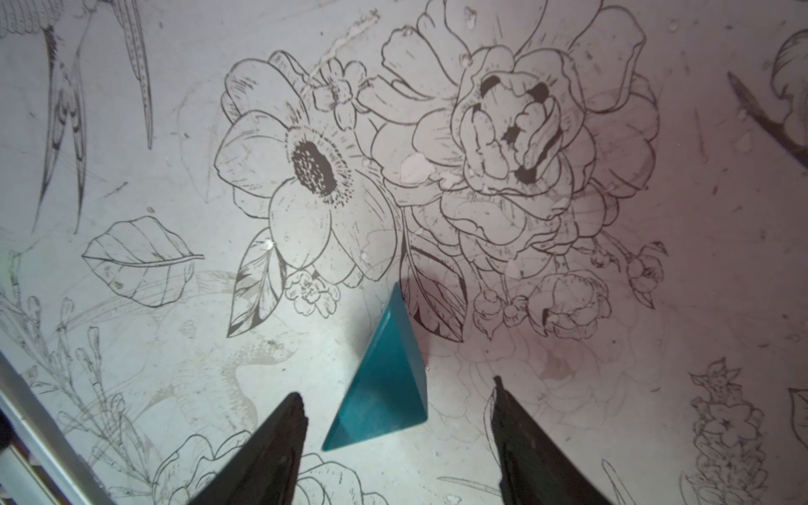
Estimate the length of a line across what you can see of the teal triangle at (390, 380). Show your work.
Real size: about 2.6 cm
Endpoints: (358, 366), (427, 397)
Size in pixels = sqrt((427 - 358)^2 + (397 - 366)^2) = 76 px
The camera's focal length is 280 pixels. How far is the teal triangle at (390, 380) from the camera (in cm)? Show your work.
Distance from the camera = focal length * real size / size in pixels = 280 * 2.6 / 76 = 9.6 cm
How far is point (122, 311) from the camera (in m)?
0.135
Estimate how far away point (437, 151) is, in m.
0.114
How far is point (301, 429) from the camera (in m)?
0.095
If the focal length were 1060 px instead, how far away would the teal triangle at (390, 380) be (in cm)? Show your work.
Distance from the camera = focal length * real size / size in pixels = 1060 * 2.6 / 76 = 36.3 cm
